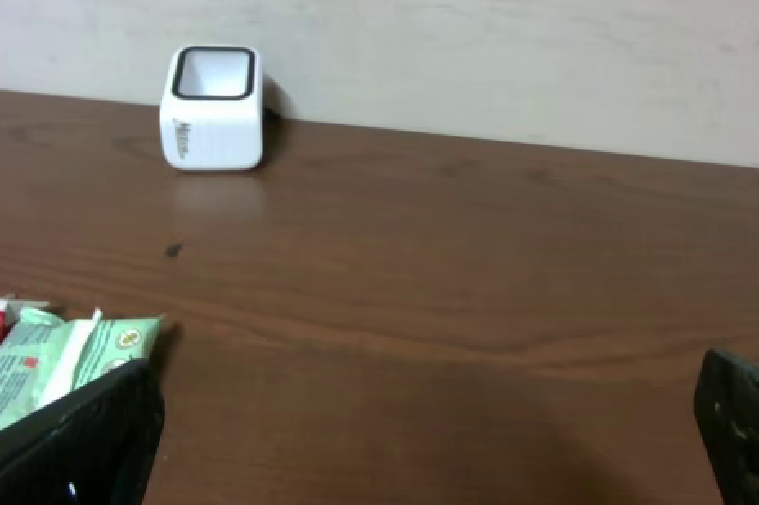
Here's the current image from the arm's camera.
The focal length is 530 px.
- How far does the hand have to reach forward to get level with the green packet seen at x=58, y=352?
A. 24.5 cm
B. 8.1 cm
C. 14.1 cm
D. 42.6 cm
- C
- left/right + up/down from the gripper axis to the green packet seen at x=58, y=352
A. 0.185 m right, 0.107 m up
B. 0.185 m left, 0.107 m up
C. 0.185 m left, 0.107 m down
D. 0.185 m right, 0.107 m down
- C
